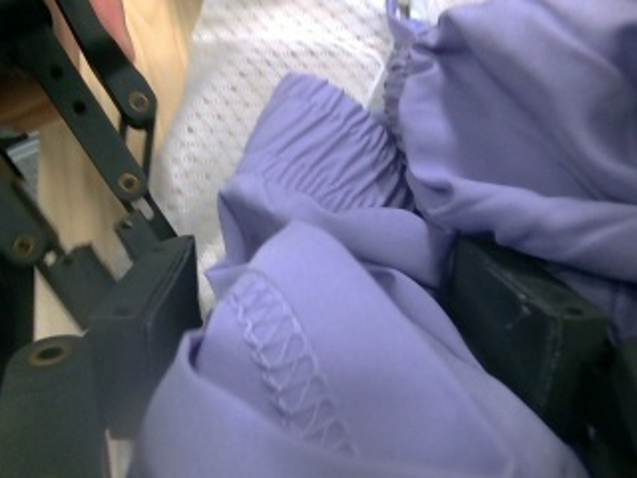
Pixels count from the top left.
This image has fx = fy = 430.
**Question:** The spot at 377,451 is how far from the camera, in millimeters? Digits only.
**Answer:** 60

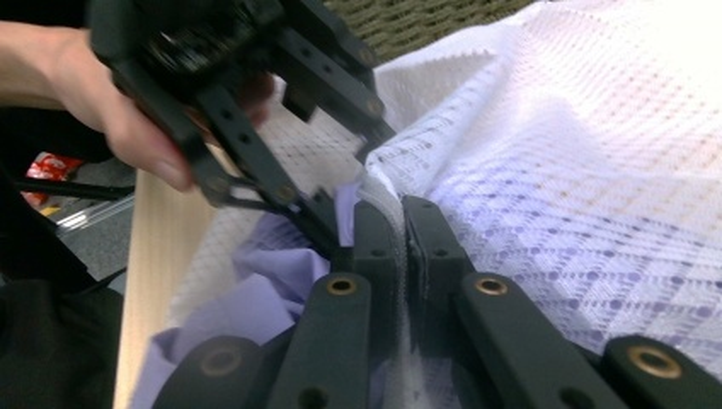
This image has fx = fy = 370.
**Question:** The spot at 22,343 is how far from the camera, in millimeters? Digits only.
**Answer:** 231

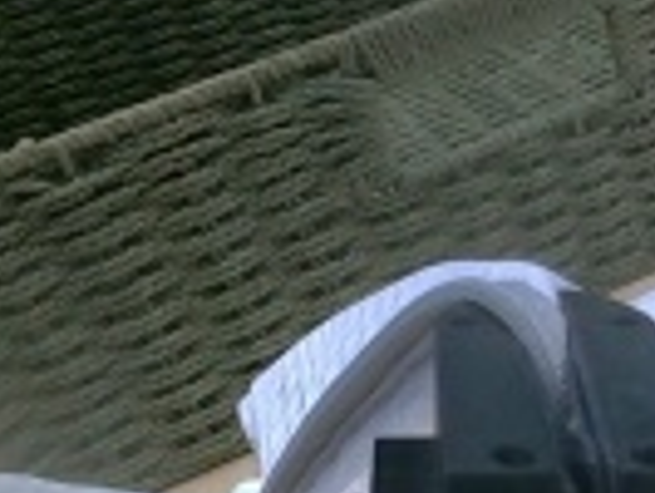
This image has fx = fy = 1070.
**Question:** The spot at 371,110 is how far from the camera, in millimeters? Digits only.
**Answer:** 323

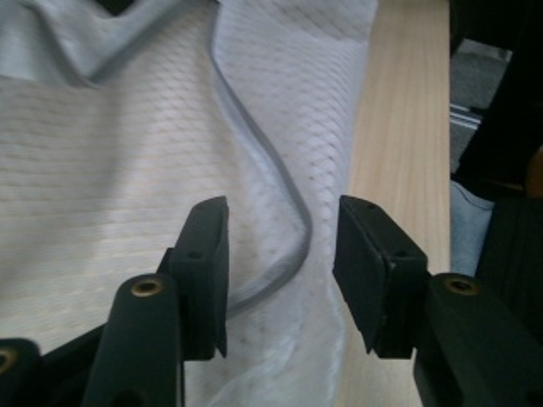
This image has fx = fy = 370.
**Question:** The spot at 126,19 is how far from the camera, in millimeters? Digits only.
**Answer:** 185

